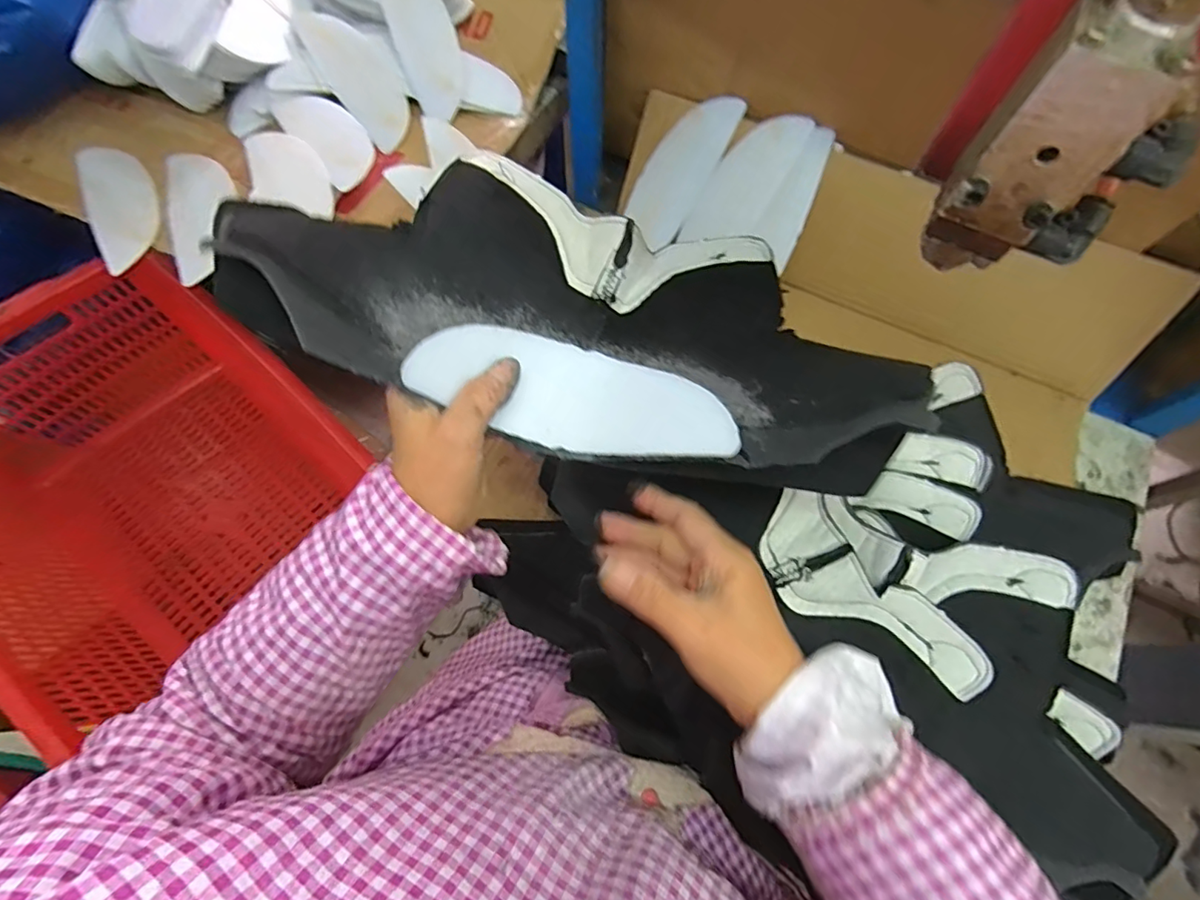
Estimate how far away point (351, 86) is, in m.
0.589
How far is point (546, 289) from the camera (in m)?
0.256
